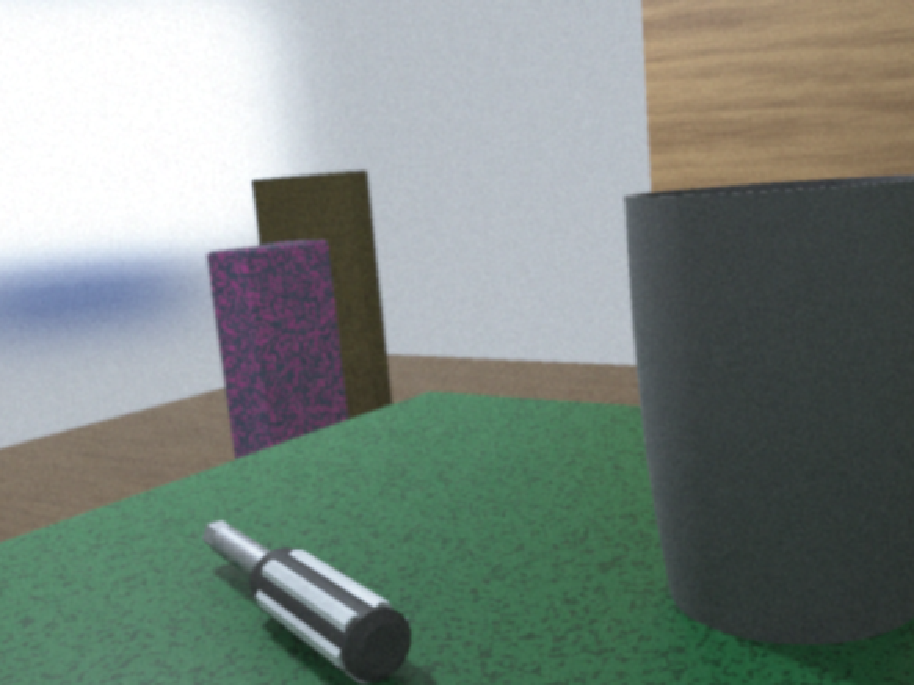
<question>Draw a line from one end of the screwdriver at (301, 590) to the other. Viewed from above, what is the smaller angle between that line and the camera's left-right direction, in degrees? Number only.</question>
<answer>57</answer>
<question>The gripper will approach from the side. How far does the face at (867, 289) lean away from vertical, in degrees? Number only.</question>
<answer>1</answer>
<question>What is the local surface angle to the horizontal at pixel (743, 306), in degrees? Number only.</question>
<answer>89</answer>
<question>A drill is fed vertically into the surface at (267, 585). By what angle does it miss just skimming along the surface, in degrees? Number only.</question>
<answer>22</answer>
